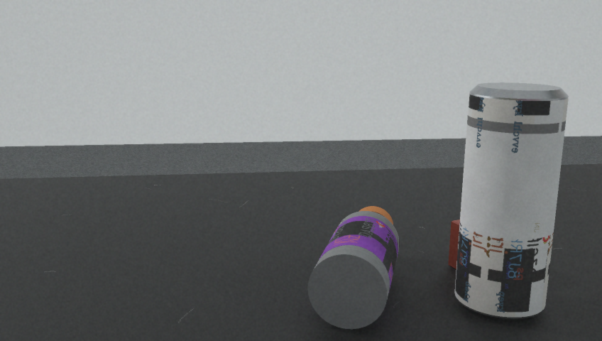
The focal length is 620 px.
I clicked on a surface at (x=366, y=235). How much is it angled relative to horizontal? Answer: Approx. 14 deg.
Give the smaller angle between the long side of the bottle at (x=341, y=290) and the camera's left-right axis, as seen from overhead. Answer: Approx. 77 deg.
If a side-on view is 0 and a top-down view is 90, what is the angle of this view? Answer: Approx. 14 deg.
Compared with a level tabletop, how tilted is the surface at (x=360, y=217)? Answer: Approx. 8 deg.
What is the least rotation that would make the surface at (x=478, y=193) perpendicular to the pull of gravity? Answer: Approx. 90 deg.
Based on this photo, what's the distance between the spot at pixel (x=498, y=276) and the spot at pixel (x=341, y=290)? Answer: Approx. 9.0 centimetres.
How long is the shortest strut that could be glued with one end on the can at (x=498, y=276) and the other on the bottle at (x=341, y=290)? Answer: Approx. 3.7 centimetres.
